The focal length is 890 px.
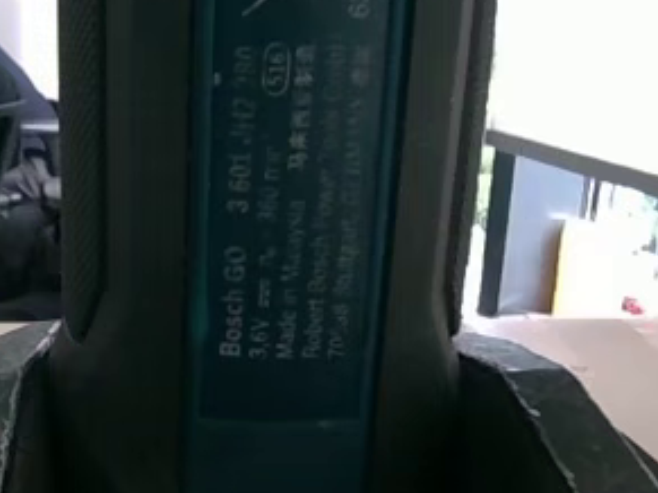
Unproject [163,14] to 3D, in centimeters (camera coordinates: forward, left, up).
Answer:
(6.1, 1.1, 1.6)

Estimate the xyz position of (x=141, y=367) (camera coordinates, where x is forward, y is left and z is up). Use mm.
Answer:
(68, 15, -9)

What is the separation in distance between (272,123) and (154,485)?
0.031m

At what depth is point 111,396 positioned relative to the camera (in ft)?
0.229

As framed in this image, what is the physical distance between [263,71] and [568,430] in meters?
0.036

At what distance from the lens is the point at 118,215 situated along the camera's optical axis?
0.065 m

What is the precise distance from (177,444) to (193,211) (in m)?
0.019

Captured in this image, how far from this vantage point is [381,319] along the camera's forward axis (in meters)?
0.070

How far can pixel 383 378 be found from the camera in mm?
72

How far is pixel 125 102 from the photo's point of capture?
6.2 cm

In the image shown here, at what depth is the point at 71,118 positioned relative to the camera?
66 millimetres

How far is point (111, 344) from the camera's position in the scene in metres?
0.068

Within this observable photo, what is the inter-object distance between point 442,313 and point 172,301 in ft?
0.073

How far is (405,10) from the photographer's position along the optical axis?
6.4cm

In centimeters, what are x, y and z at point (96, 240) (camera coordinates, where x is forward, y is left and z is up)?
(6.7, 1.8, 0.0)

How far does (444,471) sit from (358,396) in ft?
0.049

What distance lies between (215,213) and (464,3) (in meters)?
0.023

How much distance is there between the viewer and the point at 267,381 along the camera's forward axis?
6.8 centimetres
